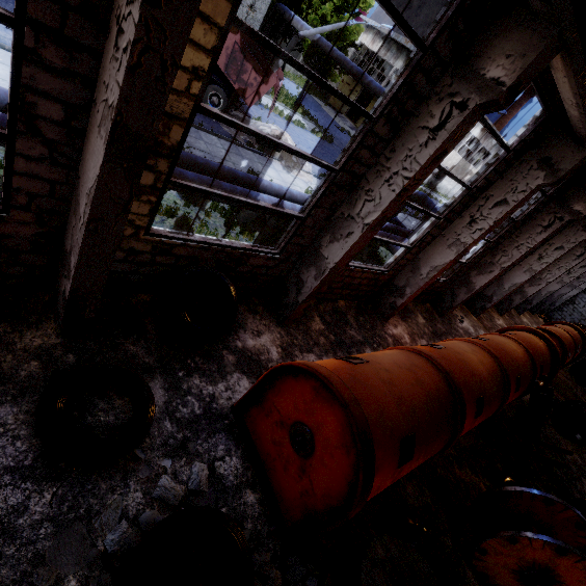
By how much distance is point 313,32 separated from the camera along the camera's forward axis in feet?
71.1

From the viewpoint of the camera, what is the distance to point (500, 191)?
349 inches

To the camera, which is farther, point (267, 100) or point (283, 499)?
point (267, 100)

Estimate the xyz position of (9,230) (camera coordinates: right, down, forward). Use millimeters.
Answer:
(-3605, -792, 4172)

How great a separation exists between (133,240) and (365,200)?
417cm

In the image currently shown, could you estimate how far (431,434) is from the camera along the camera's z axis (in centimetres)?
504

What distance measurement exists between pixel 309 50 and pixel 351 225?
2735cm

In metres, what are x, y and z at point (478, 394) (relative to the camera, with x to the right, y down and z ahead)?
(3.66, 2.02, 6.58)

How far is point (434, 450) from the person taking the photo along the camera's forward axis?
5.37 metres

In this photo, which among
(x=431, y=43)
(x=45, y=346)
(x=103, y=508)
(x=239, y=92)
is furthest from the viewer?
(x=239, y=92)

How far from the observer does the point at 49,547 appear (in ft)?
10.6

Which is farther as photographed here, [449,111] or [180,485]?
[449,111]

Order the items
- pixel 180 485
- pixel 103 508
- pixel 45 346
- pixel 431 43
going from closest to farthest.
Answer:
1. pixel 103 508
2. pixel 180 485
3. pixel 45 346
4. pixel 431 43

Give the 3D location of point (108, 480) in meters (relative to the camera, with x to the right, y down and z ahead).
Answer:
(-2.28, 2.32, 3.93)

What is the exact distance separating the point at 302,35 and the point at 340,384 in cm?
2438

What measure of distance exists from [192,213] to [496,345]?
923 centimetres

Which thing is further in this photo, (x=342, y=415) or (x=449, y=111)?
(x=449, y=111)

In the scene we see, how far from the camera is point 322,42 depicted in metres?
21.5

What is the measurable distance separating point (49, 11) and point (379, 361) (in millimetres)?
5561

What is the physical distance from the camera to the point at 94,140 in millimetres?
3537

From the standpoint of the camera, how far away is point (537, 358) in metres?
10.6

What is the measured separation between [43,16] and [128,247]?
286 cm

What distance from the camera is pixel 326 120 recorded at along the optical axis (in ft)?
124
